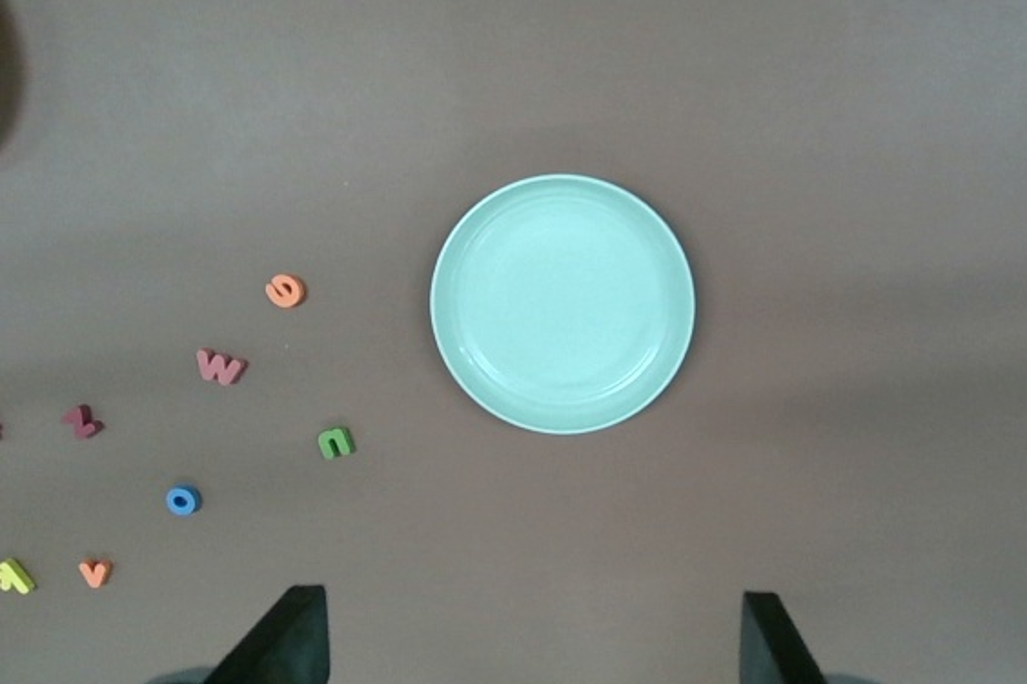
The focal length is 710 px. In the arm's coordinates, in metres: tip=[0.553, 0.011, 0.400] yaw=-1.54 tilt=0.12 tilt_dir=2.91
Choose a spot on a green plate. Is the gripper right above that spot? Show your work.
Green plate: pixel (561, 304)
Where the gripper would land: (583, 312)
Gap right in the picture ≈ -0.017 m
Gap up in the picture ≈ 0.006 m
Picture right, in the arm's axes = (cos(yaw), sin(yaw)) = (cos(-1.54), sin(-1.54)) = (0.031, -1.000)
Picture up, in the arm's axes = (-sin(yaw), cos(yaw)) = (1.000, 0.031)
Move = gap right · picture right + gap up · picture up = -0.017 · (0.031, -1.000) + 0.006 · (1.000, 0.031) = (0.005, 0.017) m
New position = tip + move = (0.553, 0.011) + (0.005, 0.017) = (0.558, 0.028) m
Distance to move = √(0.005² + 0.017²) = 0.018 m
Lined up (within 0.02 m)? 0.018 < 0.02, so yes
